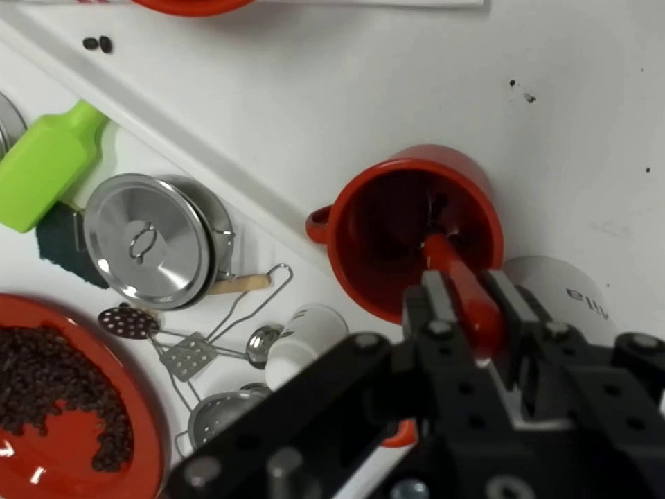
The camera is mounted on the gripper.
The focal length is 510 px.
What width must the gripper clear to close on the pot @ column 158, row 234?
Answer: 98 millimeters
how far away is the pot @ column 158, row 234 from the camera in this shot
Answer: 330 millimeters
